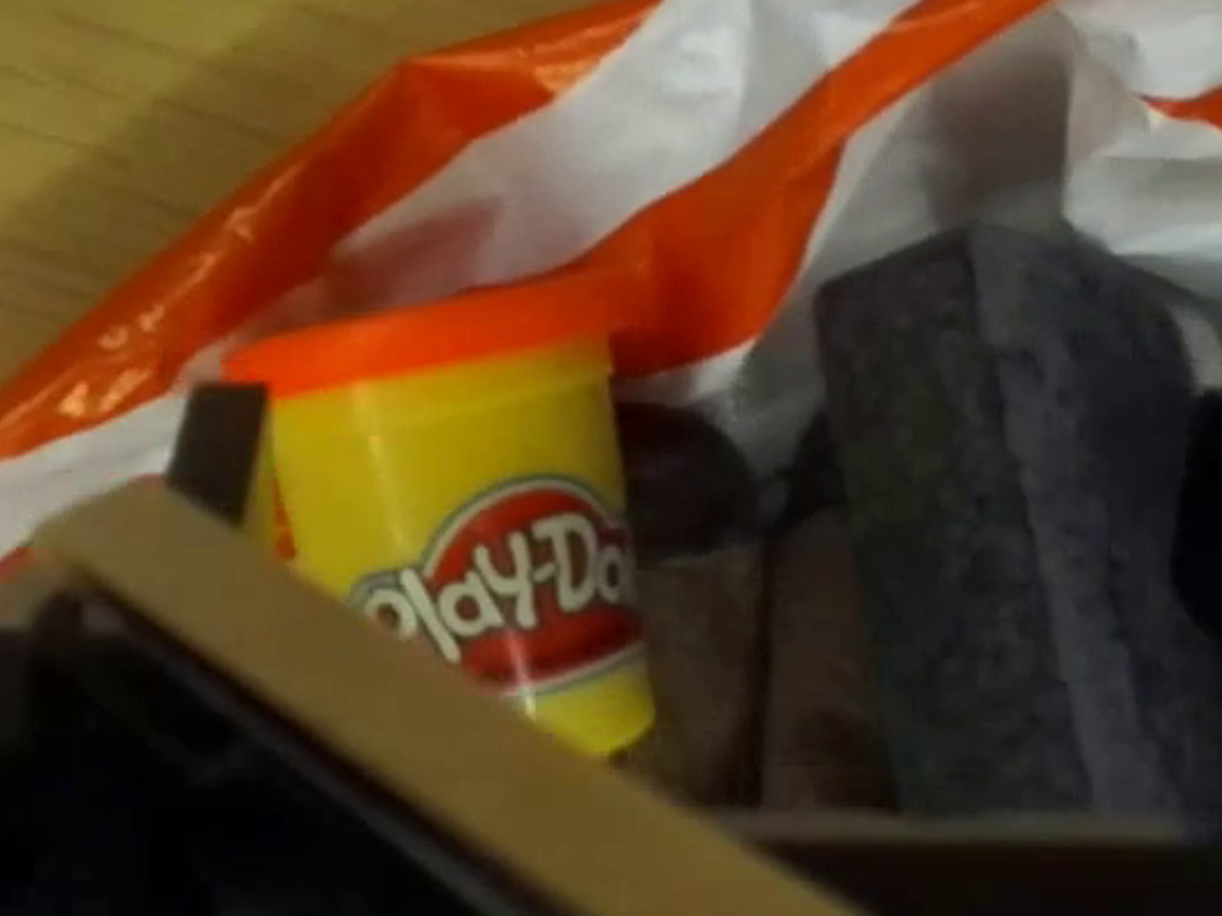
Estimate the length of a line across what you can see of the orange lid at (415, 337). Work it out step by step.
Physical size ≈ 4.6 cm
Endpoints: (223, 376), (619, 297)
Apparent size = √((619 - 223)² + (376 - 297)²) = 404 px
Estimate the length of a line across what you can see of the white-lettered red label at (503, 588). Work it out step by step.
Physical size ≈ 2.4 cm
Endpoints: (450, 515), (572, 682)
Apparent size = √((572 - 450)² + (682 - 515)²) = 207 px
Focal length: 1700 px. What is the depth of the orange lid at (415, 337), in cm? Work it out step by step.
Depth = focal length · physical size / apparent size = 1700 · 4.6 / 404 = 19.4 cm
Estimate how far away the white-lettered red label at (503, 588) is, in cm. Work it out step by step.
Depth = focal length · physical size / apparent size = 1700 · 2.4 / 207 = 19.7 cm
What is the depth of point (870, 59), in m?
0.21
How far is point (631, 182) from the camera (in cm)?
21.7
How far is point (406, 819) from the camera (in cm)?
8.4
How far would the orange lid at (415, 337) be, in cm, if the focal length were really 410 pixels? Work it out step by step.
Depth = focal length · physical size / apparent size = 410 · 4.6 / 404 = 4.7 cm
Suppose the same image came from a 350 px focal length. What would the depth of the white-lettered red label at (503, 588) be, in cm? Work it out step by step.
Depth = focal length · physical size / apparent size = 350 · 2.4 / 207 = 4.1 cm
